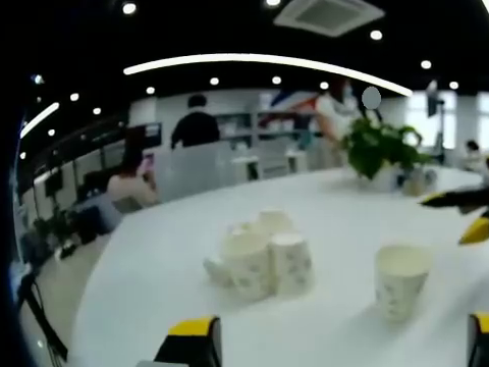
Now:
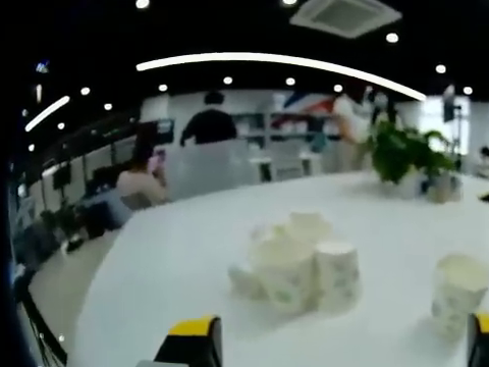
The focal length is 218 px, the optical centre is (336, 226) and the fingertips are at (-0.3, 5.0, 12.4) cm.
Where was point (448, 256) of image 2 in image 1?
[387, 245]
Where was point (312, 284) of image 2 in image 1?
[270, 272]
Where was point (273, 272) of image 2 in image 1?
[237, 262]
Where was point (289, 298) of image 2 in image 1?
[250, 284]
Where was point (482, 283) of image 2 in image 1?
[418, 270]
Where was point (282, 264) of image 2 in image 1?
[243, 255]
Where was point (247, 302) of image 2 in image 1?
[220, 290]
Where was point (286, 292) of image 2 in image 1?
[247, 278]
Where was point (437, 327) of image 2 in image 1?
[381, 312]
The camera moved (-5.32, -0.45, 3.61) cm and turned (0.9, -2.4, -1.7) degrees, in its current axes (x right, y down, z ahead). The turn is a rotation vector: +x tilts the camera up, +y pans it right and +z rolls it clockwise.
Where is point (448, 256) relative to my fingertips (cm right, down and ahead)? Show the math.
Same point in image 1: (387, 245)
Lens distortion: too large to triangulate
Depth by eye ≈ 23.1 cm
Right of the camera ≈ 13.3 cm
Down from the camera ≈ 3.6 cm
Offset = (right, down, depth) - fingertips = (13.3, 3.6, 23.1) - (-0.3, 5.0, 12.4) = (13.6, -1.4, 10.7) cm
If I closed now, would that point be between the fingertips? no
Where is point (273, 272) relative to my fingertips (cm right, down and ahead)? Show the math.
Same point in image 1: (237, 262)
Lens distortion: too large to triangulate
Depth by eye ≈ 22.8 cm
Right of the camera ≈ -6.9 cm
Down from the camera ≈ 5.1 cm
Offset = (right, down, depth) - fingertips = (-6.9, 5.1, 22.8) - (-0.3, 5.0, 12.4) = (-6.6, 0.1, 10.4) cm
If I closed now, would that point be between the fingertips? no
